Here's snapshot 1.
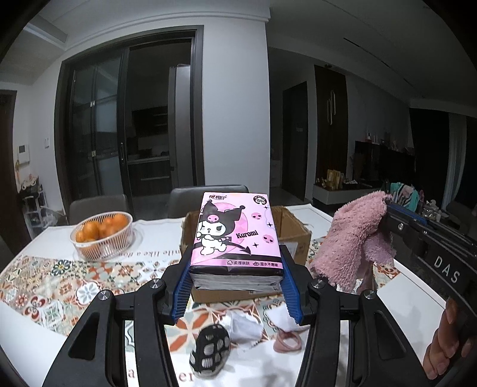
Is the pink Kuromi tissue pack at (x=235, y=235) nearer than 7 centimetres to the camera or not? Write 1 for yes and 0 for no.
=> 0
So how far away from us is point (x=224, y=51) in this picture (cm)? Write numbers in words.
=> One hundred seventeen centimetres.
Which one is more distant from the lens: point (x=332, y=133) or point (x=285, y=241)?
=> Point (x=332, y=133).
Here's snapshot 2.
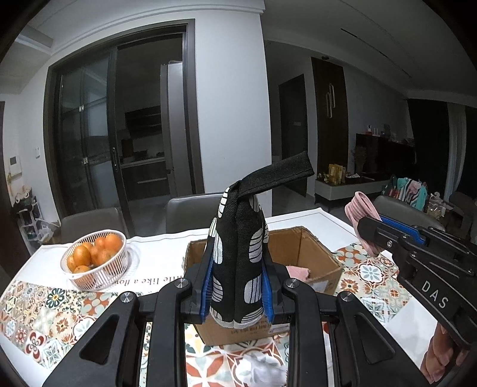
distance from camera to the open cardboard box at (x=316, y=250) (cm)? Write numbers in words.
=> Thirty centimetres.
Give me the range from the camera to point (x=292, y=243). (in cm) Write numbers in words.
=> Thirty-six centimetres.
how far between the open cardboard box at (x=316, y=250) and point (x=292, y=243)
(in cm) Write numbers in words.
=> Seven centimetres.
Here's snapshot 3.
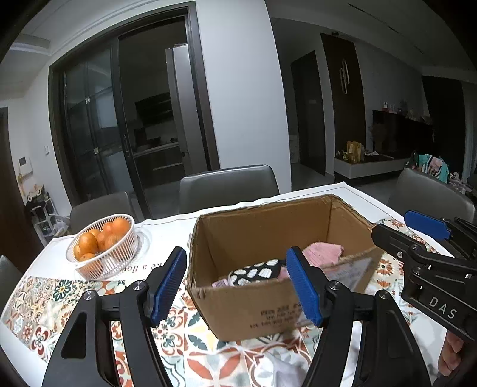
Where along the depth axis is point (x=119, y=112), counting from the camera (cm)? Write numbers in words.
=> One hundred thirteen centimetres.
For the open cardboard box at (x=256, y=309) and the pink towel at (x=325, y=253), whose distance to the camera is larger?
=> The pink towel.
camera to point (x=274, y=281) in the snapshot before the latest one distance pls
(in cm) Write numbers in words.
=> Eight centimetres.
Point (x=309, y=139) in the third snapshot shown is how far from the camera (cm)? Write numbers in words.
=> Two hundred ninety-six centimetres.
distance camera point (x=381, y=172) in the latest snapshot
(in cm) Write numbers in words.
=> Two hundred three centimetres.
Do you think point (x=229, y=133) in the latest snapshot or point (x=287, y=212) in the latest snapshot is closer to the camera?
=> Point (x=287, y=212) in the latest snapshot.
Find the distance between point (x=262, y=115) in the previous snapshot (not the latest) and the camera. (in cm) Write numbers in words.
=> One hundred thirty-five centimetres.
